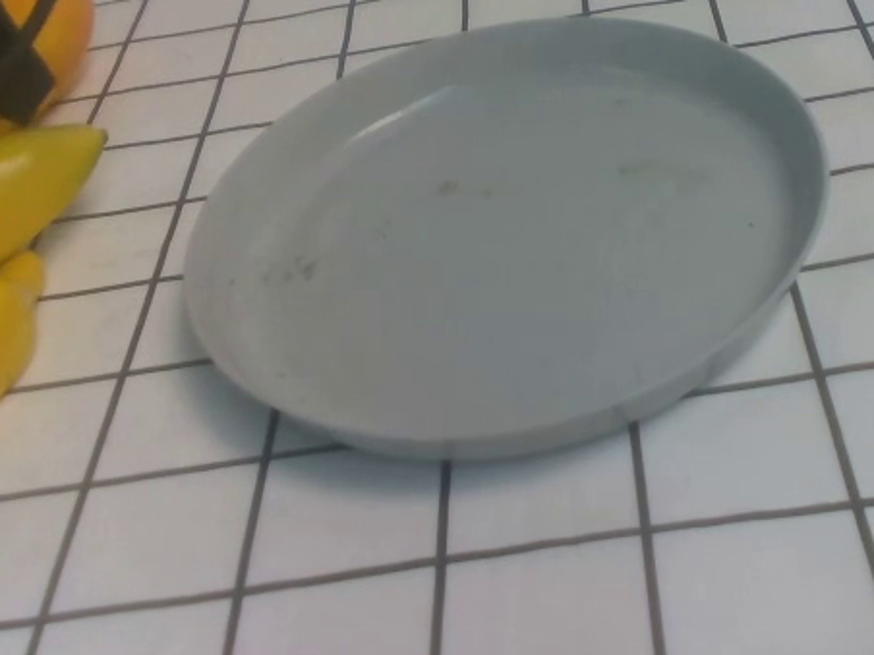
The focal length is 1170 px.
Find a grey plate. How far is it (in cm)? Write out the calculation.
Location: (503, 219)
Opposite edges: (186, 305), (825, 177)
Span in pixels = √((825 - 186)² + (305 - 177)²) = 652 px
Physical span ≈ 18.6 cm
Depth = focal length × physical span / span in pixels = 1170 × 18.6 / 652 = 33.4 cm
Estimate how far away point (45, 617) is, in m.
0.283
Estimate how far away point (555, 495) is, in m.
0.285
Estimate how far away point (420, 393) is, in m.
0.315
